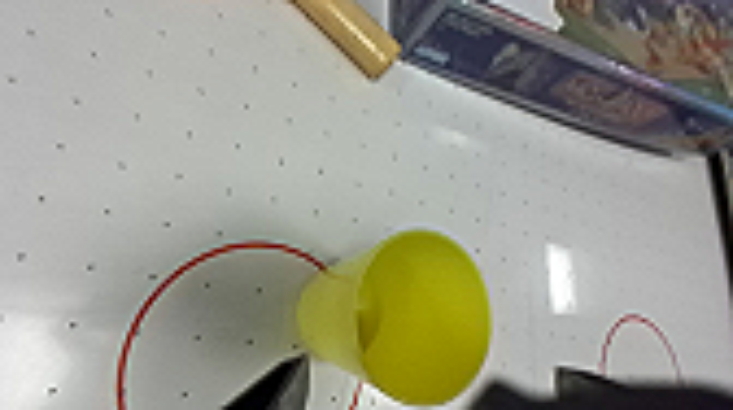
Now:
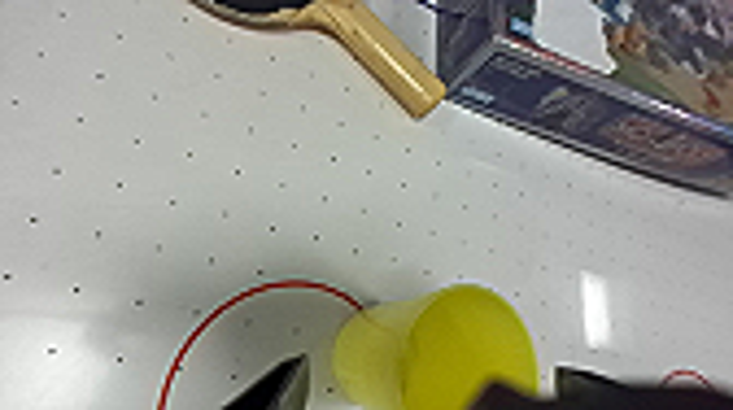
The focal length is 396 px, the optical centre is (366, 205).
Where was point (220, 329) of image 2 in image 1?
[178, 292]
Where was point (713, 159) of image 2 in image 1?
[657, 116]
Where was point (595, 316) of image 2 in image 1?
[551, 268]
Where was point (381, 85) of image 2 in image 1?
[336, 45]
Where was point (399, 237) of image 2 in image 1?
[359, 198]
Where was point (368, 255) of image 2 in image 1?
[329, 215]
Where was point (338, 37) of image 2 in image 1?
out of view
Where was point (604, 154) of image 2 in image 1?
[557, 115]
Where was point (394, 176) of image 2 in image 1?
[352, 137]
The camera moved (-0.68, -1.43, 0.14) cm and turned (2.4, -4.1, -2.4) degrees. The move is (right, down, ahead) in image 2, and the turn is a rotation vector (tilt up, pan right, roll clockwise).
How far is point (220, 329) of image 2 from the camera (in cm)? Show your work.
In image 1: (178, 292)
Lens distortion: small
Without the rotation = (178, 292) rotated by (-2.4, 4.1, 2.4) degrees = (206, 299)
Parallax in y = 299 − 329 = -30 px
Pixels from centre = 299 − 205 = 94 px
Depth = (focal length × move down − pixels from centre × move ahead) / parallax = (396 × (-1.43) − 94 × 0.14) / (-30) = (-566.28 − 13.16) / (-30) = -579.44 / (-30) = 19.3 cm
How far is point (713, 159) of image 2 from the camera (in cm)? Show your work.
In image 1: (657, 116)
Lens distortion: small
Without the rotation = (657, 116) rotated by (-2.4, 4.1, 2.4) degrees = (704, 142)
Parallax in y = 142 − 159 = -17 px
Pixels from centre = 142 − 205 = -63 px
Depth = (focal length × move down − pixels from centre × move ahead) / parallax = (396 × (-1.43) − (-63) × 0.14) / (-17) = (-566.28 − (-8.82)) / (-17) = -557.46 / (-17) = 32.8 cm
